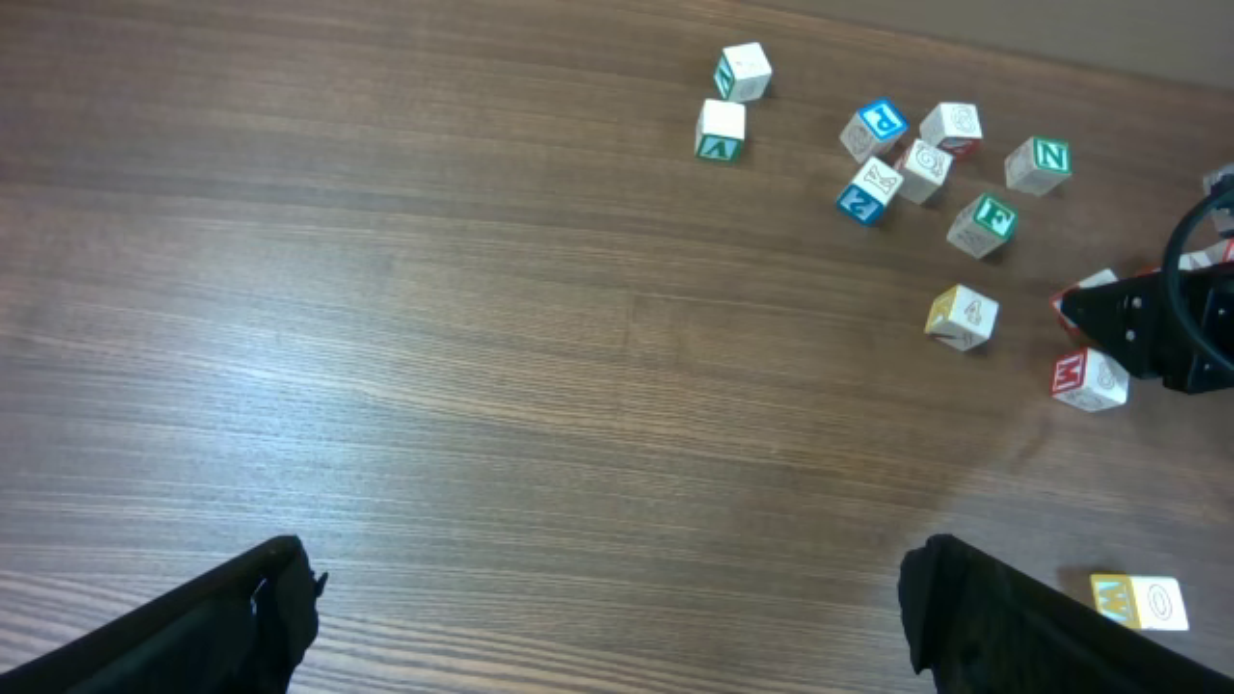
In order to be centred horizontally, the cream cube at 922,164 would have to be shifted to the left.
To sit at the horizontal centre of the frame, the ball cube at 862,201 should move left.
